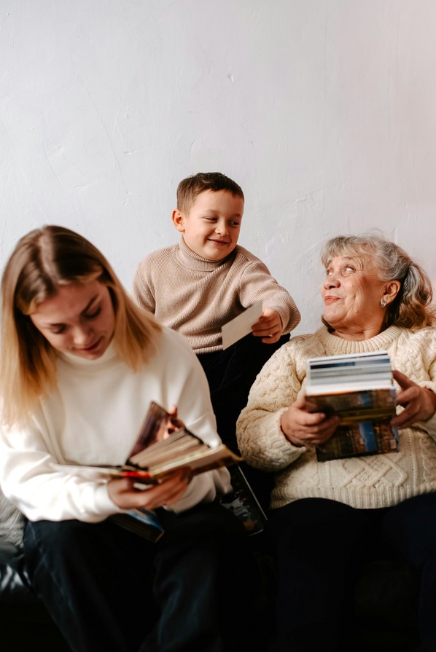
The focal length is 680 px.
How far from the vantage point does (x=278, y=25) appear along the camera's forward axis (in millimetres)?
2521

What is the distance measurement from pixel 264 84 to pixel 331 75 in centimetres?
25

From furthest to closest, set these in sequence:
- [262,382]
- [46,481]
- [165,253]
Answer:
[165,253] → [262,382] → [46,481]

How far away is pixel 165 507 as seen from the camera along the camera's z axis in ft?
5.02

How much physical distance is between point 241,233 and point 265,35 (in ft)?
2.44

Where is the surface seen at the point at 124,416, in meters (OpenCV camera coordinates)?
(-0.21, 0.20, 1.54)

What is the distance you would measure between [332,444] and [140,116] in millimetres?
1577

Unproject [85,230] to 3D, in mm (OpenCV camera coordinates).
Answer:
(-516, -373, 2648)

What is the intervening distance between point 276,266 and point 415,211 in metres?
0.57

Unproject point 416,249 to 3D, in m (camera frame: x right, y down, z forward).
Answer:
(0.77, -0.30, 2.65)

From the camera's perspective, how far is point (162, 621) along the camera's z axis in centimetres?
139

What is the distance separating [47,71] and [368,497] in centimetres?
194

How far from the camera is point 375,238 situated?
6.53ft

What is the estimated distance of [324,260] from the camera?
2.02m

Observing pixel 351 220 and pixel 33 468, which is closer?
pixel 33 468

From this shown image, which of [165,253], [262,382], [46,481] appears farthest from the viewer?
[165,253]

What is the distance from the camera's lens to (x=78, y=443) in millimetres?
1532

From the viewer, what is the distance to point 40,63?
2571 millimetres

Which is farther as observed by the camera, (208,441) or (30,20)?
(30,20)

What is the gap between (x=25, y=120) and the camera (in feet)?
8.53

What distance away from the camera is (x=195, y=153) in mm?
2595

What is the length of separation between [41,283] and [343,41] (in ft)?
5.62
